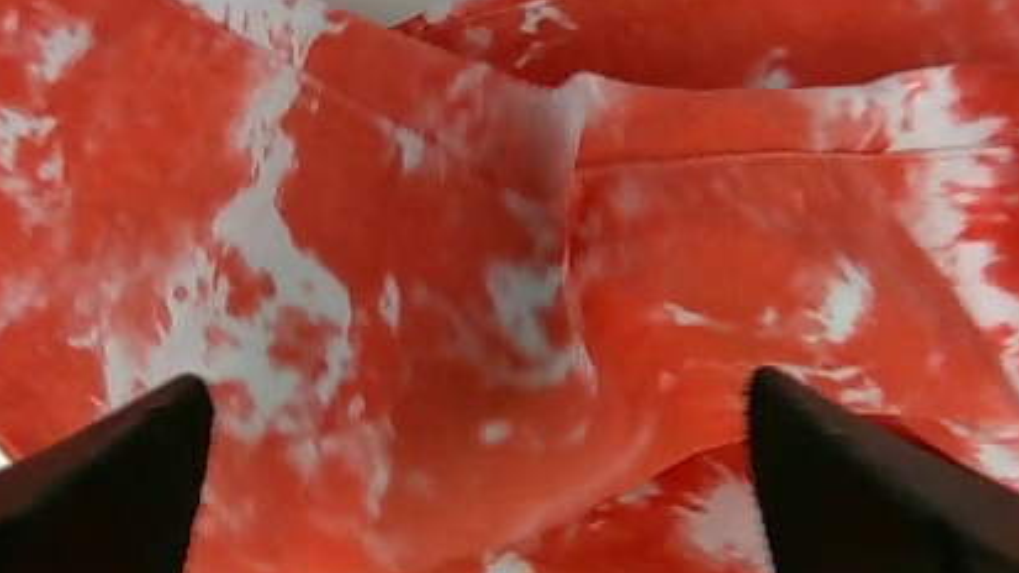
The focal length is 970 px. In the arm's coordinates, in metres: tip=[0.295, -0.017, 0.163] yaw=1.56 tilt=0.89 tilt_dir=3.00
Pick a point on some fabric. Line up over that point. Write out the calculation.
Fabric: at (479, 260)
Going straight down, the gripper lands at: (414, 346)
Gap right in the picture ~ 0.017 m
Gap up in the picture ~ 0.021 m
Picture right, in the arm's axes = (cos(yaw), sin(yaw)) = (cos(1.56), sin(1.56)) = (0.011, 1.000)
Picture up, in the arm's axes = (-sin(yaw), cos(yaw)) = (-1.000, 0.011)
Move = gap right * picture right + gap up * picture up = 0.017 * (0.011, 1.000) + 0.021 * (-1.000, 0.011) = (-0.021, 0.017) m
Goal = tip + move = (0.295, -0.017) + (-0.021, 0.017) = (0.274, 0.000) m
Distance to move = sqrt((-0.021)**2 + 0.017**2) = 0.027 m
Lined up before the move (within 0.02 m)? 0.027 >= 0.02, so no
